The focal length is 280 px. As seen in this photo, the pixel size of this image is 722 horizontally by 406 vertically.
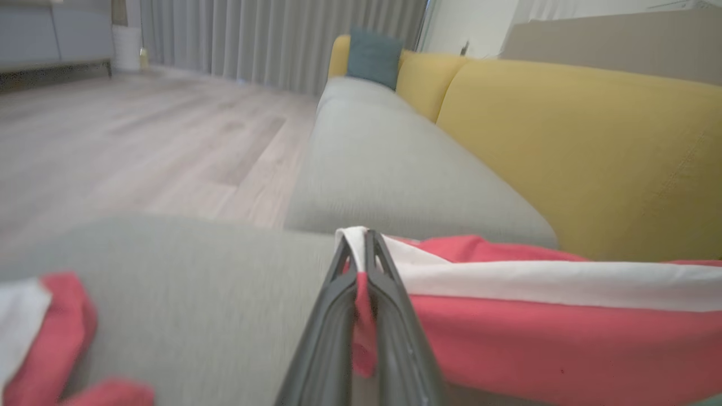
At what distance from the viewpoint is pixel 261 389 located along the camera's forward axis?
165mm

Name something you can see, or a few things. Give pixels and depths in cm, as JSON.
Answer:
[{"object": "teal cushion", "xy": [371, 57], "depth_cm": 229.9}]

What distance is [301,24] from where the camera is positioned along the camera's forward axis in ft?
9.607

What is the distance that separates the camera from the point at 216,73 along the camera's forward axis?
3079 millimetres

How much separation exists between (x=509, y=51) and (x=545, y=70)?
31.44 inches

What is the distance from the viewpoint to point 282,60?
308.2cm

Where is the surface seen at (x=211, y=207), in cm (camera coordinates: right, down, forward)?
(-51.3, -2.6, 94.6)

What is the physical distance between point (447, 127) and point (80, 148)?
62.82 inches

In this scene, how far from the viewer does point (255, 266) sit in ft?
0.854

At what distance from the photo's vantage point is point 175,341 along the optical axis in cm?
18.0

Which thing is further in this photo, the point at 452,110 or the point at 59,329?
the point at 452,110

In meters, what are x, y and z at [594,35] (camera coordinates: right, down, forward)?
(0.841, -0.648, 0.943)

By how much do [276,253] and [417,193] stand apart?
0.325 metres

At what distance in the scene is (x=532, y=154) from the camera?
2.417 feet

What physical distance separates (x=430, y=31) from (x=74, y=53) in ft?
9.545

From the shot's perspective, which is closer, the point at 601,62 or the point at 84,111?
the point at 601,62

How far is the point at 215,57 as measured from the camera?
2.998 metres

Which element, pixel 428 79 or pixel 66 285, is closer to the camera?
pixel 66 285
